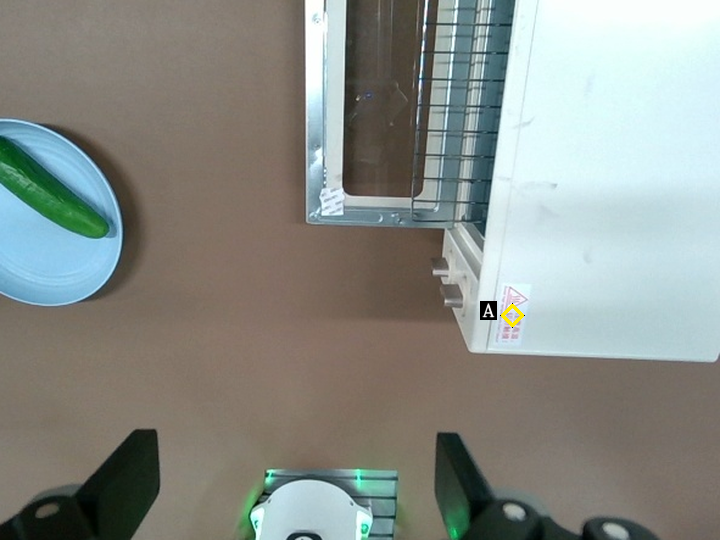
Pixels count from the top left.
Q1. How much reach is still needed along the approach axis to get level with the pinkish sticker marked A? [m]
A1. 0.219 m

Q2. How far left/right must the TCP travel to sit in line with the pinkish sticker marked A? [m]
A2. 0.149 m right

